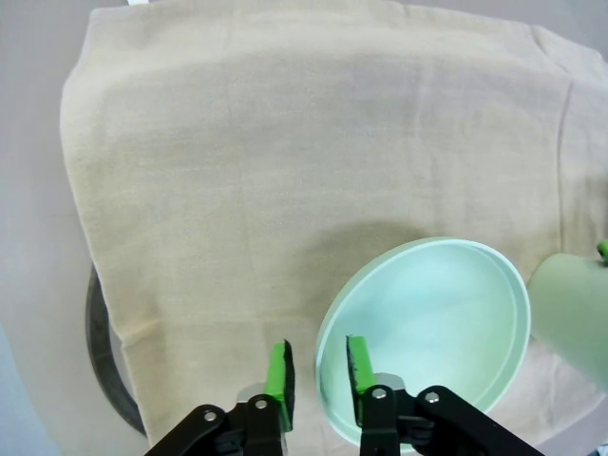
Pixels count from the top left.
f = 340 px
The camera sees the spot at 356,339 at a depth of 0.14 metres.
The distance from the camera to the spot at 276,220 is 0.19 metres.
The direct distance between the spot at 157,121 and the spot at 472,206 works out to 0.20 metres.
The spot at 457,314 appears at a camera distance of 0.17 metres.
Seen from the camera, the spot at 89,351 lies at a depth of 0.19 metres.
